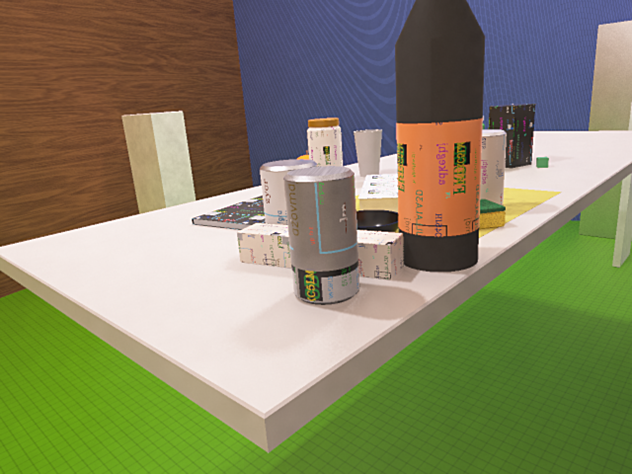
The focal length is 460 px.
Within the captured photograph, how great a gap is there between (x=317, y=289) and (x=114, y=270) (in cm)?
29.3

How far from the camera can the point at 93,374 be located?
5.937ft

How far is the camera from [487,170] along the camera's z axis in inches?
26.49

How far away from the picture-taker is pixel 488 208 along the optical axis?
24.57 inches

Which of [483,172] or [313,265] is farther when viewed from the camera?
[483,172]

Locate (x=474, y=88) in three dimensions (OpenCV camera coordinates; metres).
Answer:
(0.153, -0.143, 0.447)

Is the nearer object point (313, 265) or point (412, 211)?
point (313, 265)

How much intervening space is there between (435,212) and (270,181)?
0.686ft

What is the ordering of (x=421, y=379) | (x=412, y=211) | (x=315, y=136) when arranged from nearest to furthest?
(x=412, y=211) → (x=315, y=136) → (x=421, y=379)

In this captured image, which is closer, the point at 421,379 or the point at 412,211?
the point at 412,211

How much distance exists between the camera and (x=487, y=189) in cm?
68.1

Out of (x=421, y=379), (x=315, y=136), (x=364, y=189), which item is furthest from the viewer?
(x=421, y=379)

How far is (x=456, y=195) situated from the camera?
0.47 meters

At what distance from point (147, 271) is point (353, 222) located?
28.2 centimetres

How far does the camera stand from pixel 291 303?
444 millimetres

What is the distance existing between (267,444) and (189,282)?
0.26 metres

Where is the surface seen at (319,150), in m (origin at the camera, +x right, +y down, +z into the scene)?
(0.007, -0.173, 0.929)

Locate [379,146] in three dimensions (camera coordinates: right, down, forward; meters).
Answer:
(0.150, -0.212, 1.089)

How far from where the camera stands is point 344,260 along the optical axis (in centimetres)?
42.5

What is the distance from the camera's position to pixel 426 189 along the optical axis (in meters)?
0.47

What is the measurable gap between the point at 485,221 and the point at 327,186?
31.7cm

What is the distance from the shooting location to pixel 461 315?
6.784 feet

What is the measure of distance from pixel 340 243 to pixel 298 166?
0.588 feet
